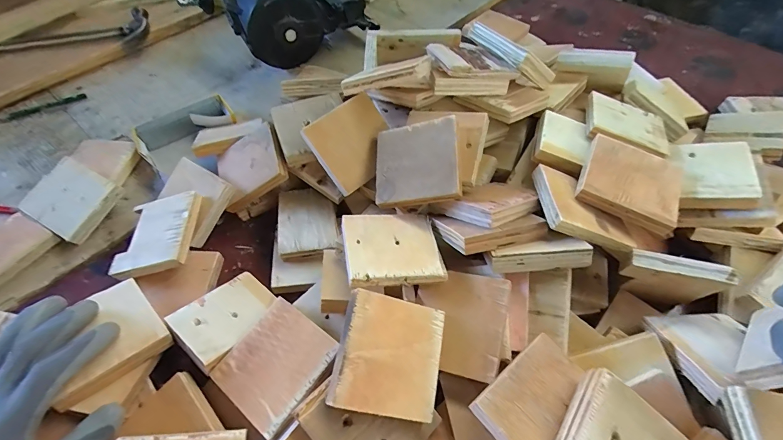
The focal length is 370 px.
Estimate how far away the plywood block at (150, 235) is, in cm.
41.8
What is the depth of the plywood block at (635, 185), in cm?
38.4
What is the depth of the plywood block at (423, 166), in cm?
40.0
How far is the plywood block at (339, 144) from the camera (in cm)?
43.2
